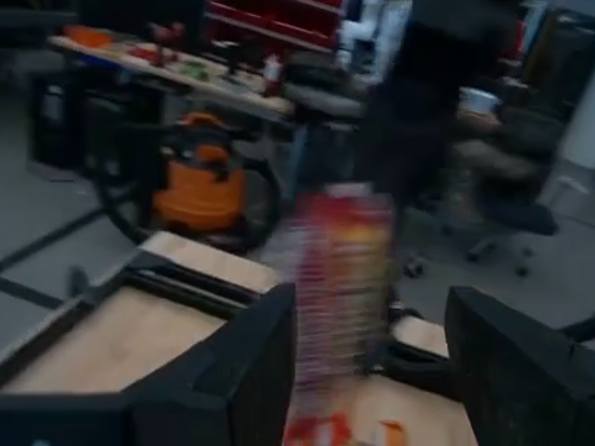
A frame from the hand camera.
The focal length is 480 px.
Camera distance of the spot at <537, 209>?

3.15 m

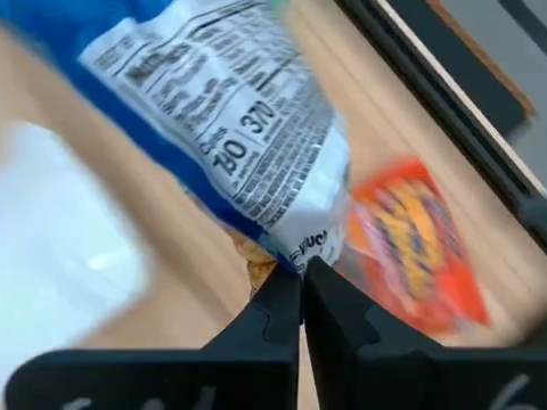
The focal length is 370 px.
Camera distance of the spot at <269, 304>?

0.07 m

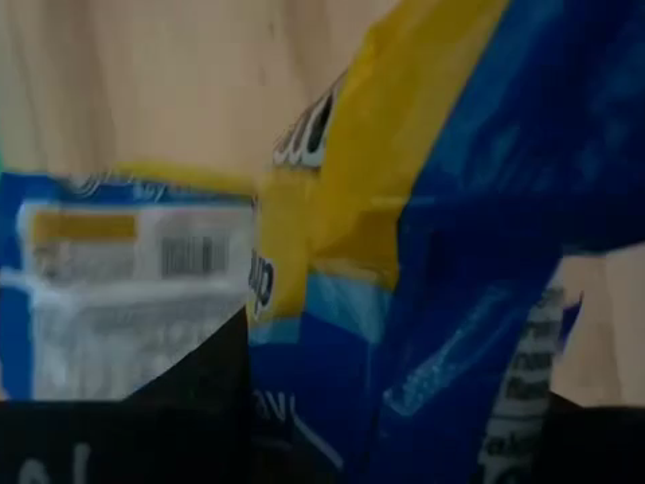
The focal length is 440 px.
Camera distance of the spot at <212, 235>?

0.20 m

